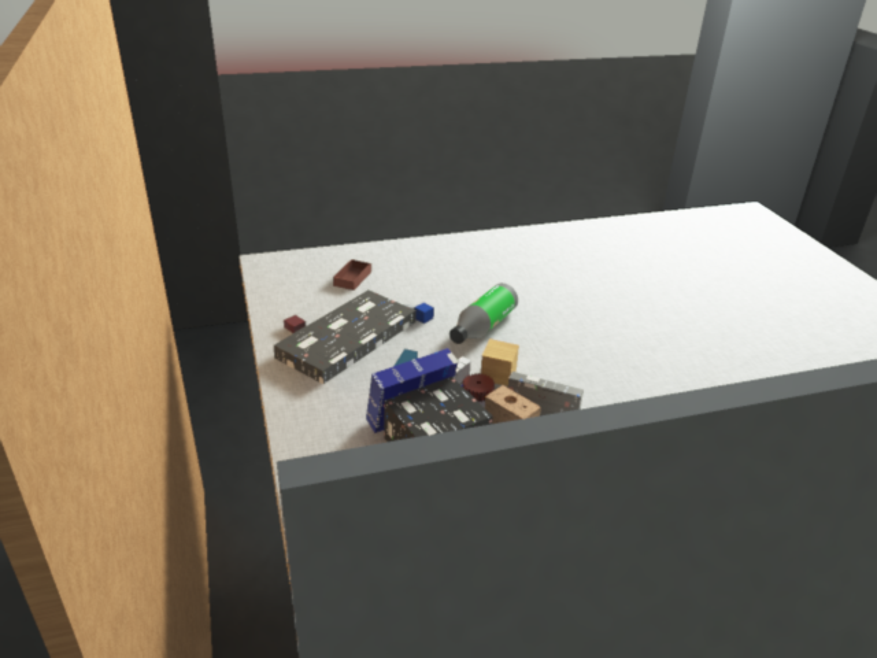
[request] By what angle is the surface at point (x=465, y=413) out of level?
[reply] 0°
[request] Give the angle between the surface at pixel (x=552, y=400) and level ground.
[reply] 90°
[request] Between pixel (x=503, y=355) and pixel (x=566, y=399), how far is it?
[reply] 5.2 inches
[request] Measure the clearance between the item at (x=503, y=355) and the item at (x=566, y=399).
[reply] 1.3 inches
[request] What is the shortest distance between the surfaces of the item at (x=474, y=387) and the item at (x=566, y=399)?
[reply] 1.0 inches
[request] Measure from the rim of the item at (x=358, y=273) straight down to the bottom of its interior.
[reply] 0.7 inches
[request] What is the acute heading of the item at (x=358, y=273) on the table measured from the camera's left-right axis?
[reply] 69°
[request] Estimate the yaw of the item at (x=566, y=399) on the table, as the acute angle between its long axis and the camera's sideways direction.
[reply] 22°
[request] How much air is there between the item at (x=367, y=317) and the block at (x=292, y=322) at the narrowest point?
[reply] 0.9 inches
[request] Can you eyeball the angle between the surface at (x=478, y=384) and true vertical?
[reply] 89°
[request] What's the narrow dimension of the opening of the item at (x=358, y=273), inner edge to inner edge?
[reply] 1.6 inches
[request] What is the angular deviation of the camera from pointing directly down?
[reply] 57°
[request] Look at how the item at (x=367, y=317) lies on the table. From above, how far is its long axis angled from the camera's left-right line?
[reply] 53°
